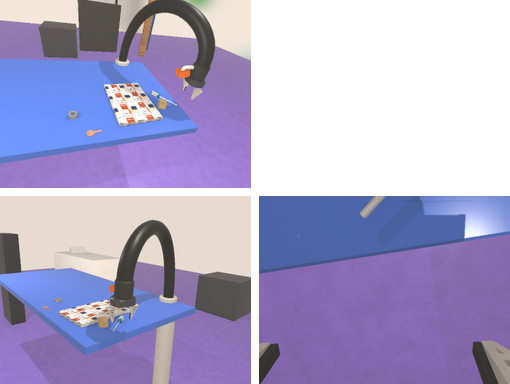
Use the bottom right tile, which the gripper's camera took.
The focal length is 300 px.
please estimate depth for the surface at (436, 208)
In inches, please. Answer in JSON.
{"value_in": 5.1}
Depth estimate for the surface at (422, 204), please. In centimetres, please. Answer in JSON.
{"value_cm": 13.0}
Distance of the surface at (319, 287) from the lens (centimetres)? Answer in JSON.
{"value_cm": 85.7}
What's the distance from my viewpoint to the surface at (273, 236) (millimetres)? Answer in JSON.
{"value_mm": 143}
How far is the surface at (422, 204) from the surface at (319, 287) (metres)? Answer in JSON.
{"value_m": 0.754}
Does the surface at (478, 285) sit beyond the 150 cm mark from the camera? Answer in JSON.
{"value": false}
